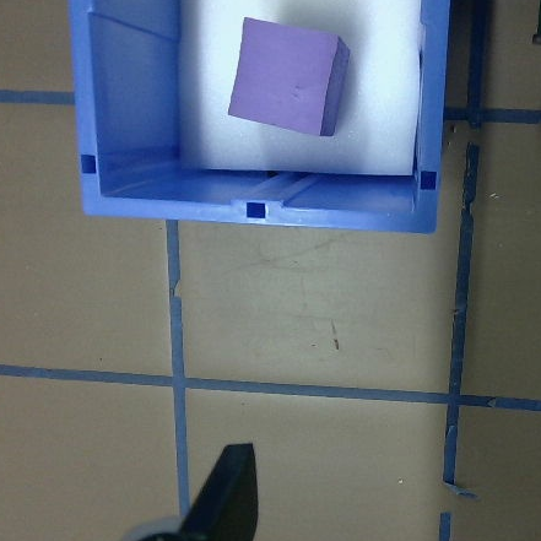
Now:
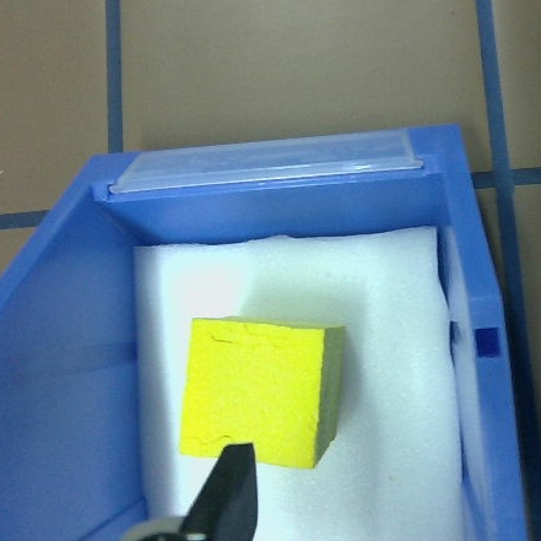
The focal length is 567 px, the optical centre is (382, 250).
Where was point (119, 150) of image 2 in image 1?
out of view
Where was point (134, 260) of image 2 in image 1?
out of view
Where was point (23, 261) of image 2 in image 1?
out of view
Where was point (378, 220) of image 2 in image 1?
out of view
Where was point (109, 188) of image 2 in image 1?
out of view
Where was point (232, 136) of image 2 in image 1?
out of view
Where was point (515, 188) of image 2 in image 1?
out of view
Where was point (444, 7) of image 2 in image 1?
out of view
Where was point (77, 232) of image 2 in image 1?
out of view
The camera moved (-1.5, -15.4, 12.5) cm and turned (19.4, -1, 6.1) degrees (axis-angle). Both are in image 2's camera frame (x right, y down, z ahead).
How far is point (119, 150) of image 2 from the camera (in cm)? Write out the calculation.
In image 1: out of view, so can't triangulate
Estimated depth: about 35.6 cm
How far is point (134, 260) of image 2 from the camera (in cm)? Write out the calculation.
In image 1: out of view, so can't triangulate
Estimated depth: about 31.5 cm
